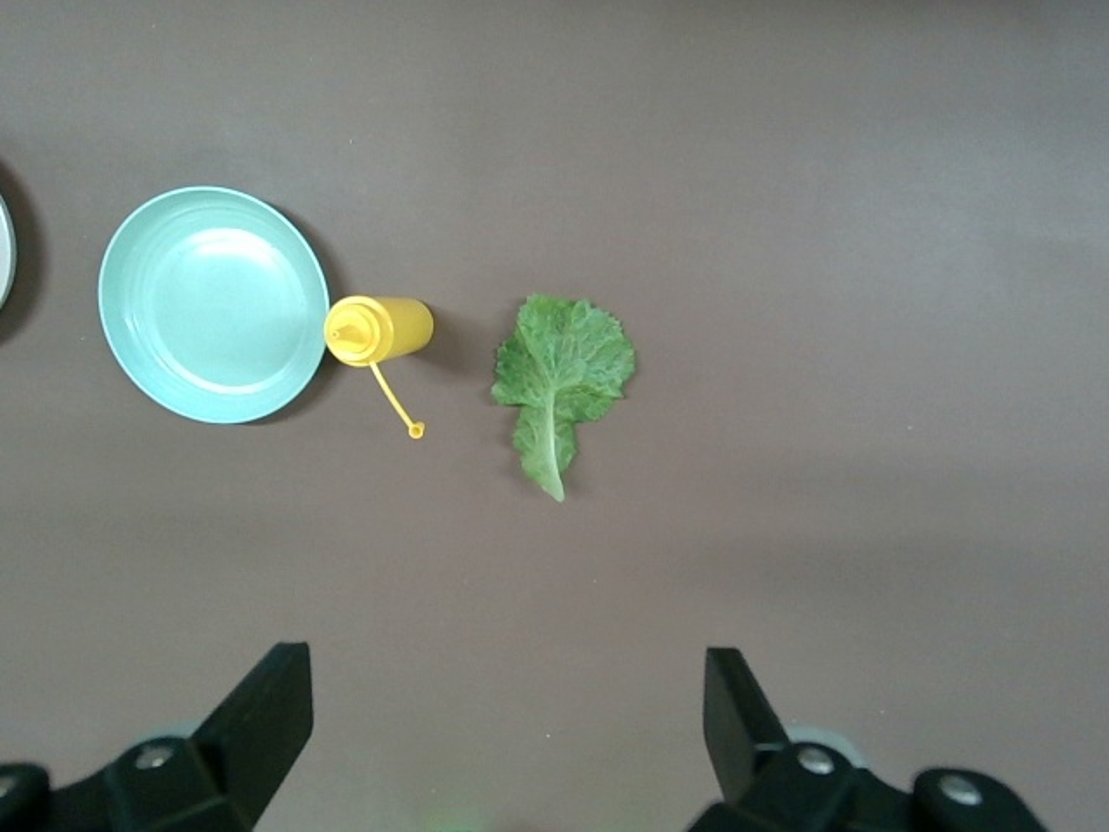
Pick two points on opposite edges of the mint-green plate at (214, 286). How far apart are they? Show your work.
Actual size: about 19.8 cm
Edges: (214, 188), (214, 422)
Size in the image = 422 - 188 = 234 px
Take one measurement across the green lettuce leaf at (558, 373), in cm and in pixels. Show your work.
Actual size: about 14.1 cm
Edges: (516, 449), (597, 307)
Size in the image = sqrt((597 - 516)^2 + (449 - 307)^2) = 163 px
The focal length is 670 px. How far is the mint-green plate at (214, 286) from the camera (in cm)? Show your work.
Distance from the camera = focal length * actual size / size in the image = 670 * 19.8 / 234 = 56.7 cm
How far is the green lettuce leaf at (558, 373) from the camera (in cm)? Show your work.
Distance from the camera = focal length * actual size / size in the image = 670 * 14.1 / 163 = 58.0 cm
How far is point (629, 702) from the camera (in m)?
0.652
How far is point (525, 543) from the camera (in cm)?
62.4
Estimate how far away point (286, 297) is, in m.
0.579
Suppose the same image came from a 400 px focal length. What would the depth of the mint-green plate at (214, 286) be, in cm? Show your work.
Distance from the camera = focal length * actual size / size in the image = 400 * 19.8 / 234 = 33.8 cm
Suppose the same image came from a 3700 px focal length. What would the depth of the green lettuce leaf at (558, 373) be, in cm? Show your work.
Distance from the camera = focal length * actual size / size in the image = 3700 * 14.1 / 163 = 320.1 cm
